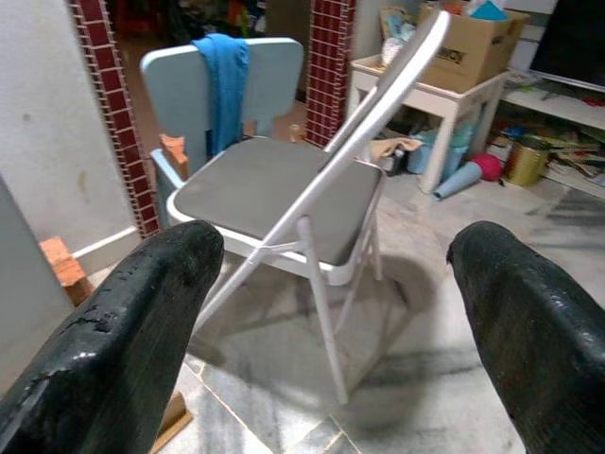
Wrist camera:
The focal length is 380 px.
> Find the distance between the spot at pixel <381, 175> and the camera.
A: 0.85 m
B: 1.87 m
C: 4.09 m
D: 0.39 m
A
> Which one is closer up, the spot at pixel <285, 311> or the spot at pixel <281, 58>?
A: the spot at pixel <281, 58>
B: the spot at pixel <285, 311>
A
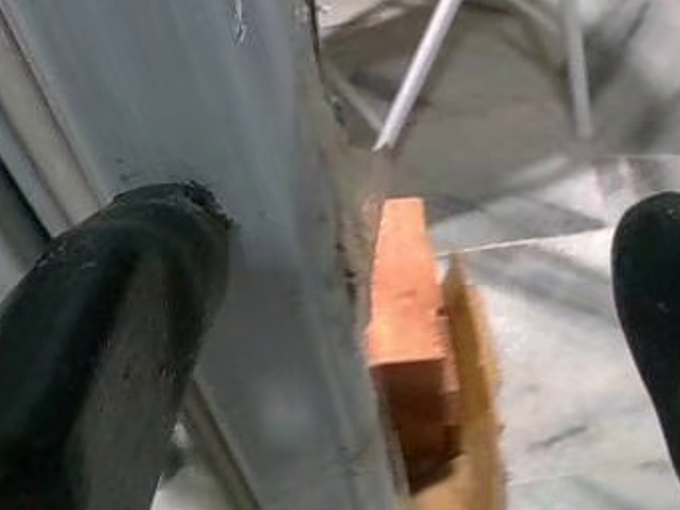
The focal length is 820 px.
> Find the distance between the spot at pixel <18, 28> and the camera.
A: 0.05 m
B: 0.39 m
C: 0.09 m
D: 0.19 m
C
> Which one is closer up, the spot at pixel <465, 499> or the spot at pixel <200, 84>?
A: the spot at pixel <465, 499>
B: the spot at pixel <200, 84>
B
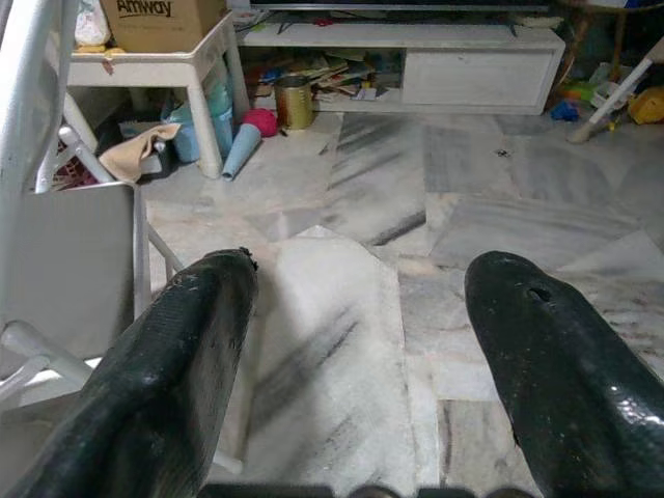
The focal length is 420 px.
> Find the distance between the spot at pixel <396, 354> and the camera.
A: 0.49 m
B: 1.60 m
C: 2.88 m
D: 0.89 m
D
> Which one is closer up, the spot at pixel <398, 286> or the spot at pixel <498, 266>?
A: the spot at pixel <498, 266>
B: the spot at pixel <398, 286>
A
